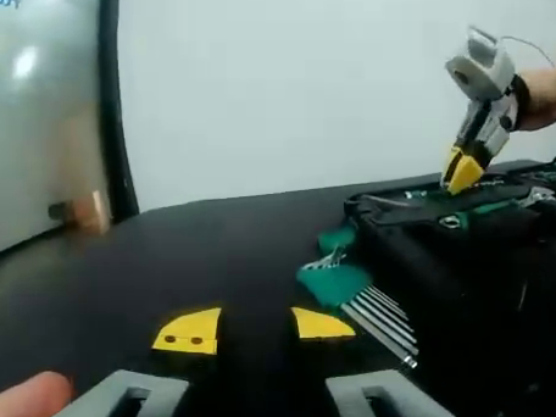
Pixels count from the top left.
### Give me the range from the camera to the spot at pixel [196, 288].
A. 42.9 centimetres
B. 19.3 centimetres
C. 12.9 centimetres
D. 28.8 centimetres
B

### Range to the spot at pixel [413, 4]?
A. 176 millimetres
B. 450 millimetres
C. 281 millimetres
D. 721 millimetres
B

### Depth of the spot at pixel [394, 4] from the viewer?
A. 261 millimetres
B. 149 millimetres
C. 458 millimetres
C

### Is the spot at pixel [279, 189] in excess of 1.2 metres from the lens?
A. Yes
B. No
B

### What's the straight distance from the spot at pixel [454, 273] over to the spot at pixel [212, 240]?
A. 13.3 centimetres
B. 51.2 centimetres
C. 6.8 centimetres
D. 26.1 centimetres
D

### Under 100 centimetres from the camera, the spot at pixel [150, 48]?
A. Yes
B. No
A

